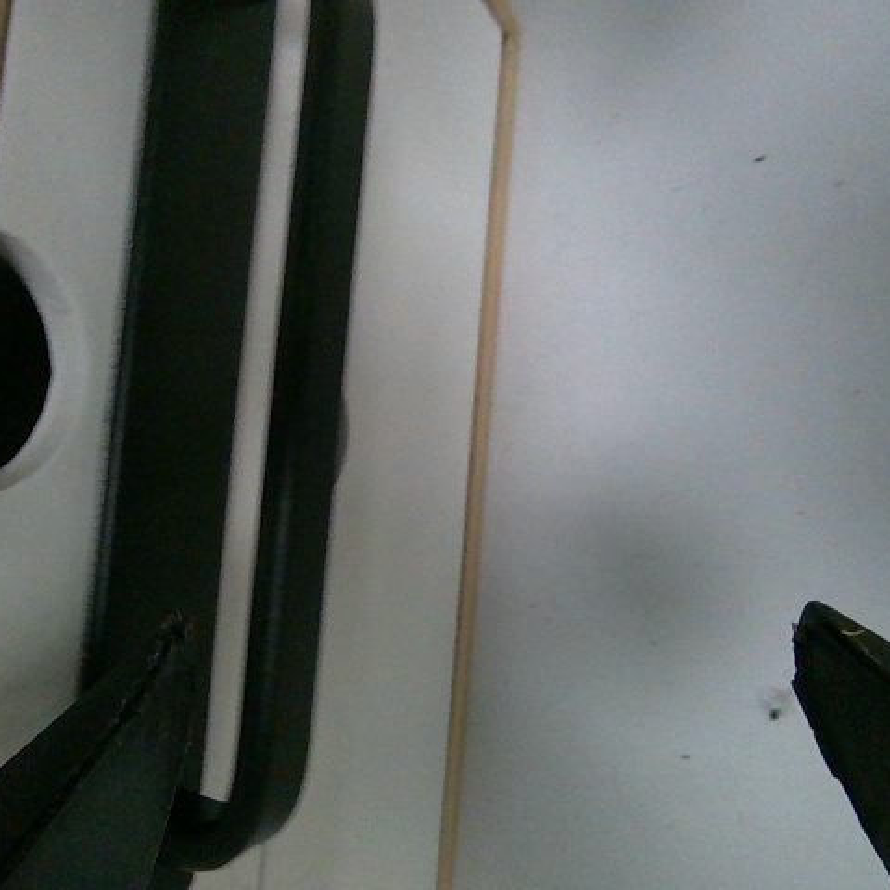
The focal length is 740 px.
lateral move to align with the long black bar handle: left by 4 centimetres
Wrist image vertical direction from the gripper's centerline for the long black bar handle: down
